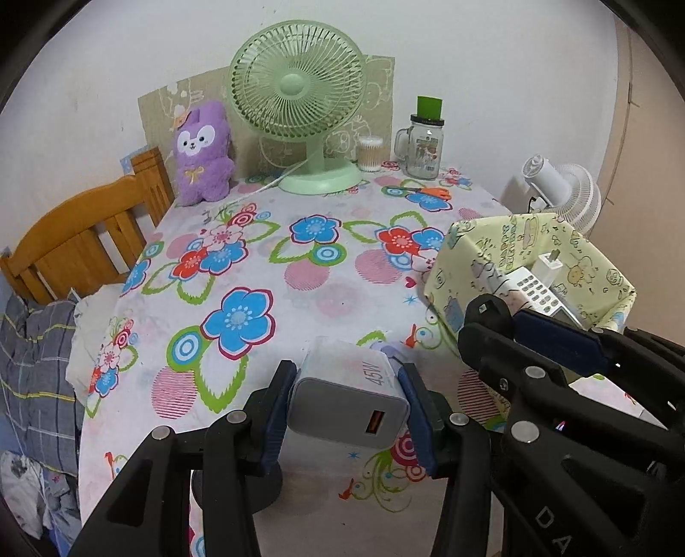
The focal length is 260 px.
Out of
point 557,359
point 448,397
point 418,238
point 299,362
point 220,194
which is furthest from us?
point 220,194

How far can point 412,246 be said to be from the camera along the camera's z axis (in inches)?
13.67

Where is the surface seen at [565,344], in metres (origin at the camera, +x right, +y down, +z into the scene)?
(0.098, 0.026, 0.082)

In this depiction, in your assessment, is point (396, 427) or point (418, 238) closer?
point (396, 427)

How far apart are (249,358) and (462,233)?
0.708 ft

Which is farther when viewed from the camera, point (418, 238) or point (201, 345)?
point (418, 238)

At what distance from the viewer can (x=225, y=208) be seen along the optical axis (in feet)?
1.488

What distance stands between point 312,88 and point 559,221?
37.6 centimetres

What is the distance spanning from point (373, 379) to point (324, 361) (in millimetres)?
22

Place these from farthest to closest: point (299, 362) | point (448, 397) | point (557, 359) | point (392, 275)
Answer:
point (392, 275) > point (299, 362) > point (448, 397) > point (557, 359)

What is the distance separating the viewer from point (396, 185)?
0.500 metres

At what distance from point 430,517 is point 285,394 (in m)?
0.153

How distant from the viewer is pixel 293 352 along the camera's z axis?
0.233m

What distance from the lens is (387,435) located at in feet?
0.302

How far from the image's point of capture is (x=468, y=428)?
0.214 ft

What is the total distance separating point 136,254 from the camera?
0.576 metres

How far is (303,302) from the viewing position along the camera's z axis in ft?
0.911

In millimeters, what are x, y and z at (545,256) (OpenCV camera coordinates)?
(247, -33, 253)

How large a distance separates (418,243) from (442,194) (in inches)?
7.45

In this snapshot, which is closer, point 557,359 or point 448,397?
point 557,359

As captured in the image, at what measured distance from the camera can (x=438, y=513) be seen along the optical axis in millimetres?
123

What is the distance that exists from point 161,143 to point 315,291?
0.547 meters

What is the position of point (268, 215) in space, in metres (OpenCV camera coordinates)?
(-0.123, -0.106, 0.421)
